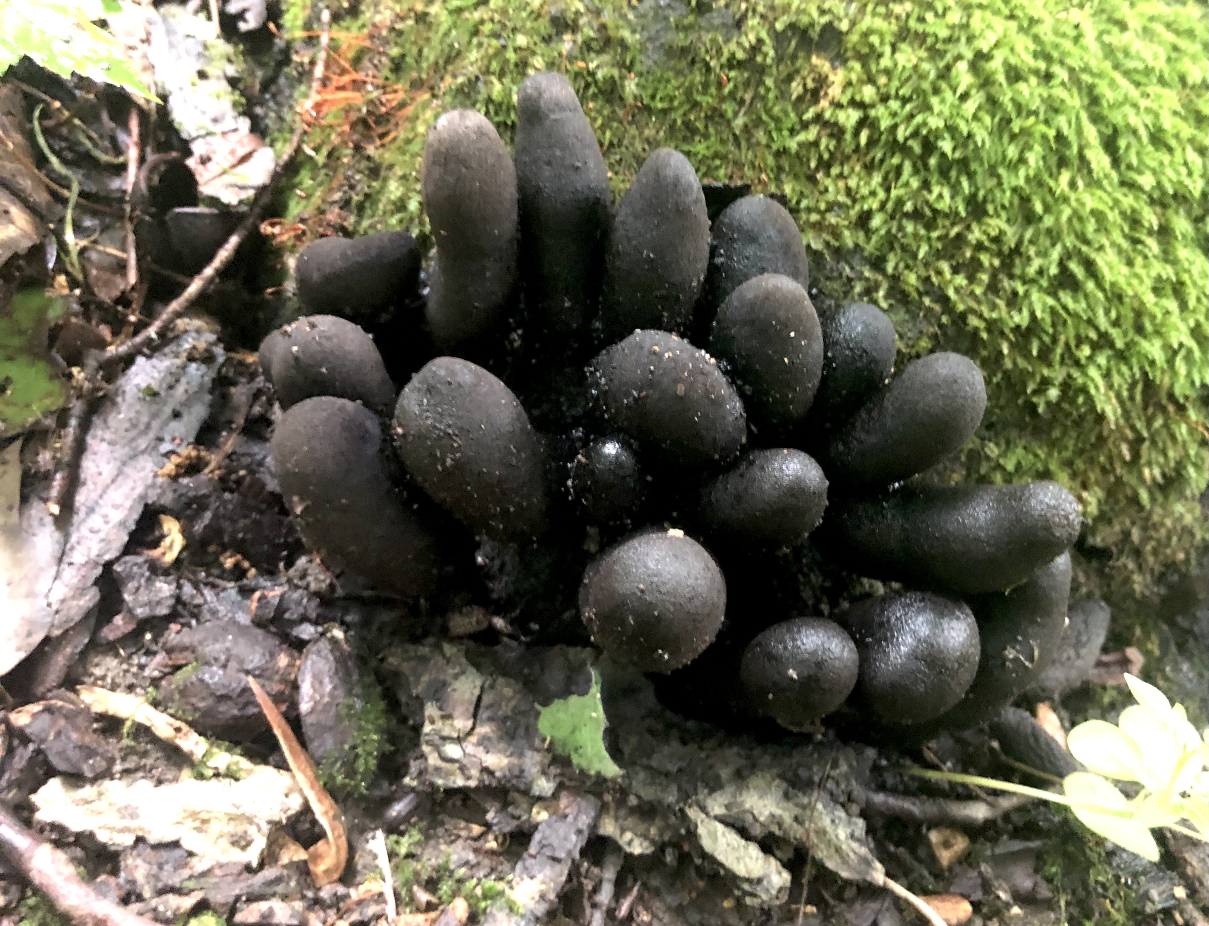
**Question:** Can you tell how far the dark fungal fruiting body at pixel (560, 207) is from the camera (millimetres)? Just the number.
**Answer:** 169

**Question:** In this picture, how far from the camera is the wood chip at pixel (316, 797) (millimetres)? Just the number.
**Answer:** 180

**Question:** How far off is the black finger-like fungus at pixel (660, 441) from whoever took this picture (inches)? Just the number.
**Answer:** 6.3

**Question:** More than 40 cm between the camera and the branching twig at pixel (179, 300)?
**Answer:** No.

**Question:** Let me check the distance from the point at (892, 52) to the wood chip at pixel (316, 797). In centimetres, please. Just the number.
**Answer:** 16.0

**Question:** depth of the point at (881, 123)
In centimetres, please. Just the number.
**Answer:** 18.6

